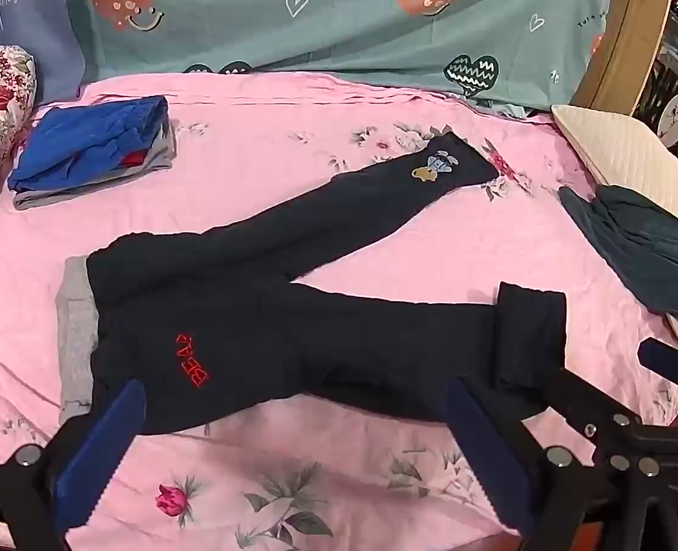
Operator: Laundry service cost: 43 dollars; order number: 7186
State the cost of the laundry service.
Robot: The laundry service costs 43 dollars.
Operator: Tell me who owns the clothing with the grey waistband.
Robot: Can't tell from the photo.
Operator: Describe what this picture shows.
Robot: Dark pants with a grey waistband lie on a pink floral sheet between two gripper jaws, with one leg partly folded back and other folded fabric nearby.
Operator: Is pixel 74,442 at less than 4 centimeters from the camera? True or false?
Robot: False.
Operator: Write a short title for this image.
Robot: Dark Pants Laid Out for Folding
